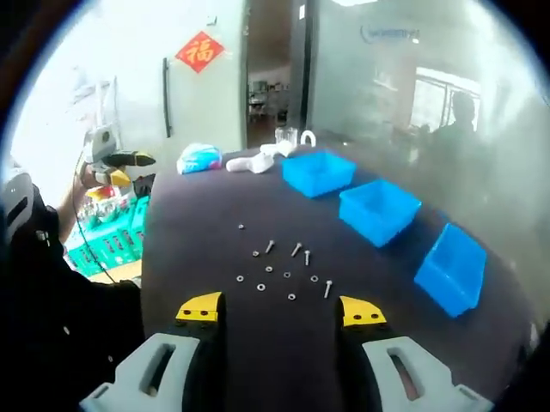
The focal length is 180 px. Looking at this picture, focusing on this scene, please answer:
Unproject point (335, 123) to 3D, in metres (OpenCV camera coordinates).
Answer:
(0.216, -0.379, 0.694)

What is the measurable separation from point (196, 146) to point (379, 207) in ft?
1.822

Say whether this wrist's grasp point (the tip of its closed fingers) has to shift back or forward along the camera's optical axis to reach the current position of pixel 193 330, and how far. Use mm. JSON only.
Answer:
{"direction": "back", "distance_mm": 64}

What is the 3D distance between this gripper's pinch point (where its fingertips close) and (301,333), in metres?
0.092

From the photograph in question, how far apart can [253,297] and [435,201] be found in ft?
1.824

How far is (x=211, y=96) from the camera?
1303mm

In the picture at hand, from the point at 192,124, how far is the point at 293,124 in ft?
3.555

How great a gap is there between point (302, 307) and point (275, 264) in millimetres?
76

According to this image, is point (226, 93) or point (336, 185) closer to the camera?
point (336, 185)

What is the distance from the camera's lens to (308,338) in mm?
165

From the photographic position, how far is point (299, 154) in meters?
0.651

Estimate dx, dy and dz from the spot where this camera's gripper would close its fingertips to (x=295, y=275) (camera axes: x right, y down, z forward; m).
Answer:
(0.002, 0.032, 0.111)

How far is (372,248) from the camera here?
28.0cm

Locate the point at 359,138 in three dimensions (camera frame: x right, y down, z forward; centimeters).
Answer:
(28.4, -27.9, 61.6)

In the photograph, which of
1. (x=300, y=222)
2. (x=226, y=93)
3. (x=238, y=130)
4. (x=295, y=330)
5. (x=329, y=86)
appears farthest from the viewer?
(x=238, y=130)

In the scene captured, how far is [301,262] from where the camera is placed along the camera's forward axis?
0.844 feet

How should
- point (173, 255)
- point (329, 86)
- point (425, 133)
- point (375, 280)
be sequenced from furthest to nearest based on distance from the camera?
point (329, 86) → point (425, 133) → point (173, 255) → point (375, 280)

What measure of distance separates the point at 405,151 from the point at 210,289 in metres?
0.620

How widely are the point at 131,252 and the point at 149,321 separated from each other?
3.832 ft

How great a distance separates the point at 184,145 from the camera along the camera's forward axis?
1.443 m

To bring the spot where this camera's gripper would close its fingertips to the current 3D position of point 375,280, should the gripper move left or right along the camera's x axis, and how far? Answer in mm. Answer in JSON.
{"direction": "right", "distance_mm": 119}

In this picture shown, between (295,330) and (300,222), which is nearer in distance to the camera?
(295,330)

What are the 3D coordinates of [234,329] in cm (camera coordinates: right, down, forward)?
(-5.8, 13.4, 17.0)

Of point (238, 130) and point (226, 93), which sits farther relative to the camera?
point (238, 130)

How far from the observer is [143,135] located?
1.189 meters

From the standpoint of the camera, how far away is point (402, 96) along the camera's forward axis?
1.293 feet

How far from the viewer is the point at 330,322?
181mm
